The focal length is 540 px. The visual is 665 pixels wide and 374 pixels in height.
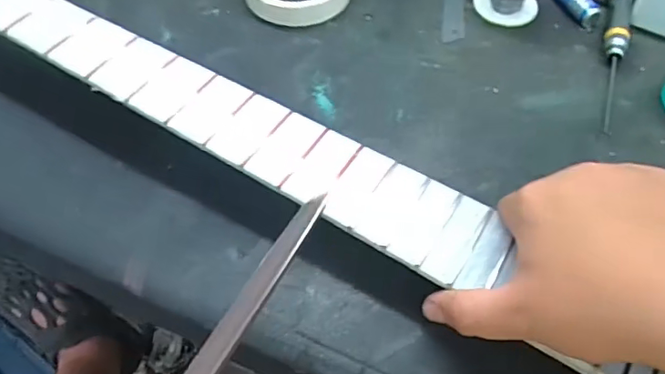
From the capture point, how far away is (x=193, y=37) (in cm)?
44.8

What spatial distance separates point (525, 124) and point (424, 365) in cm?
19.8

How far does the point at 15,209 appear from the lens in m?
0.38

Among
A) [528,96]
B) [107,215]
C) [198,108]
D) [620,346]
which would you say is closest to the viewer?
[620,346]

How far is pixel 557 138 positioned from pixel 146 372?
0.87m

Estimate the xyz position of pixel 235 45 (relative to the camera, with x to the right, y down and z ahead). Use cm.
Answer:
(-7.4, -11.0, 43.8)

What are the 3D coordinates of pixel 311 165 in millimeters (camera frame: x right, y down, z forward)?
(-22, -23, 597)

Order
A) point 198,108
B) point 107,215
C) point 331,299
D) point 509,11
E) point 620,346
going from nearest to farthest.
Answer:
point 620,346 → point 331,299 → point 107,215 → point 509,11 → point 198,108

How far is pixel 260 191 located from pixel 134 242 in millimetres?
91

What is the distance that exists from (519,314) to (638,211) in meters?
0.07

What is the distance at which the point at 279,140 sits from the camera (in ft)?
2.09

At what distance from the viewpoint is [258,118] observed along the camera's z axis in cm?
70.0

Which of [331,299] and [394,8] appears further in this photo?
[394,8]

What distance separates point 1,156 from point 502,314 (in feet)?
1.15

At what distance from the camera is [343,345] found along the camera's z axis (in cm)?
30.3

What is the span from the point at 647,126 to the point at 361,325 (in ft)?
0.87

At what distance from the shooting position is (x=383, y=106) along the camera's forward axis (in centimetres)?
40.7

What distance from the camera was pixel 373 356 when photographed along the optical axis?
0.981 ft

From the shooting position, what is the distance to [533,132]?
0.39 meters

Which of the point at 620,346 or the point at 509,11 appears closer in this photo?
the point at 620,346

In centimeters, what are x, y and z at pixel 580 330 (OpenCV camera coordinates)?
(11.3, 6.5, 23.2)

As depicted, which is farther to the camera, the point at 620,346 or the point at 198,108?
the point at 198,108

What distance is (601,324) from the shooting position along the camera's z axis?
0.22 meters
